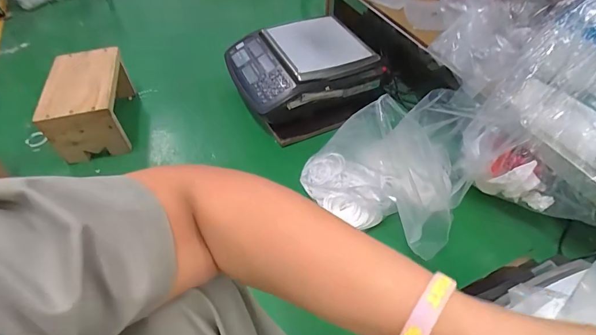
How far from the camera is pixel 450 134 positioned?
783 millimetres

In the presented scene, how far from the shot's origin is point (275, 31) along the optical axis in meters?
1.071

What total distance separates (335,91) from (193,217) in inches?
29.96

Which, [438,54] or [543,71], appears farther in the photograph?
[438,54]

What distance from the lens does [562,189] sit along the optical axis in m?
0.673

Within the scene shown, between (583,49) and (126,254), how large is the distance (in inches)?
29.58

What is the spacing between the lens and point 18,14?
1575mm

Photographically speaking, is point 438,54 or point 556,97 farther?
point 438,54

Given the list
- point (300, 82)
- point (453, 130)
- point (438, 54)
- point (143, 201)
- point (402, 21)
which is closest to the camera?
point (143, 201)

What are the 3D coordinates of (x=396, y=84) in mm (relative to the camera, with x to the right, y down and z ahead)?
(304, -258, 1123)

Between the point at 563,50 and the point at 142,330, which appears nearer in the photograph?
the point at 142,330

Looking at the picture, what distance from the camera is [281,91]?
93.9 cm

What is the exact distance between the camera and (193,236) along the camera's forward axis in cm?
24.6

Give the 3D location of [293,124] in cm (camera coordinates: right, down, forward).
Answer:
(-1.2, -12.1, 102.5)

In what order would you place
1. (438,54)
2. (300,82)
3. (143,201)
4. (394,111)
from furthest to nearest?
(300,82)
(438,54)
(394,111)
(143,201)

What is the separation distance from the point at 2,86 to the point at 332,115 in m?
1.156

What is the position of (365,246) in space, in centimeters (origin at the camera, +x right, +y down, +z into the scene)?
(4.1, 4.8, 22.2)

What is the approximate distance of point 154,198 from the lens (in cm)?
23.8

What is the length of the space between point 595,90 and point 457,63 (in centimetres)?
26.3

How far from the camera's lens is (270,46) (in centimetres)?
102.4

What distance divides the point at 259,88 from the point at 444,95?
511 mm

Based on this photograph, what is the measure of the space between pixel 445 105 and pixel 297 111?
412 mm

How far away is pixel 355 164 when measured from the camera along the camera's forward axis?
0.839 m
